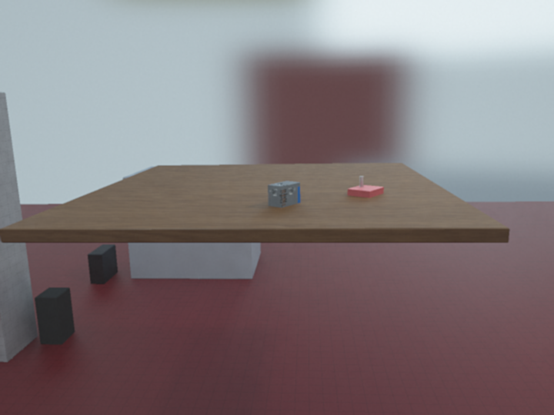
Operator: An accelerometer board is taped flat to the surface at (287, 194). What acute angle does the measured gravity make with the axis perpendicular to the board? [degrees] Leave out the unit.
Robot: 90
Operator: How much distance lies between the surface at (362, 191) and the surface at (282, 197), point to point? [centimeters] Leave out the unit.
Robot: 23.5
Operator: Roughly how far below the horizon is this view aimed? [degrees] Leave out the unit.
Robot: 12
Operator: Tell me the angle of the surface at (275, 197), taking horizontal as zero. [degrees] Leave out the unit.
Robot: 90
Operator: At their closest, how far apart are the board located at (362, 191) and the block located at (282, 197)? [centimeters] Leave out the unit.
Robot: 15.5
